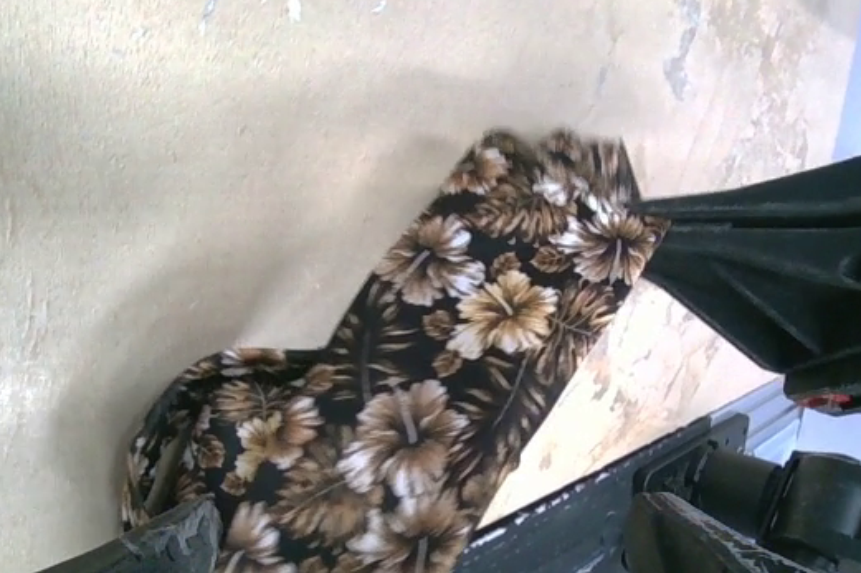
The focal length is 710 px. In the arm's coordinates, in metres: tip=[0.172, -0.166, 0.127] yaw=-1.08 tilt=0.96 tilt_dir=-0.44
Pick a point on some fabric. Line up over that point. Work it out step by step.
Fabric: at (352, 438)
Where the gripper would land: (259, 430)
Error right in the image ~ 0.012 m
Error up in the image ~ 0.001 m
Image right, in the arm's axes = (cos(yaw), sin(yaw)) = (cos(-1.08), sin(-1.08)) = (0.471, -0.882)
Image up, in the arm's axes = (-sin(yaw), cos(yaw)) = (0.882, 0.471)
Move = error right * image right + error up * image up = 0.012 * (0.471, -0.882) + 0.001 * (0.882, 0.471) = (0.007, -0.010) m
New position = tip + move = (0.172, -0.166) + (0.007, -0.010) = (0.179, -0.176) m
Length of the move = sqrt(0.007**2 + (-0.010)**2) = 0.012 m
Already lined up (within 0.02 m)? 0.012 < 0.02, so yes
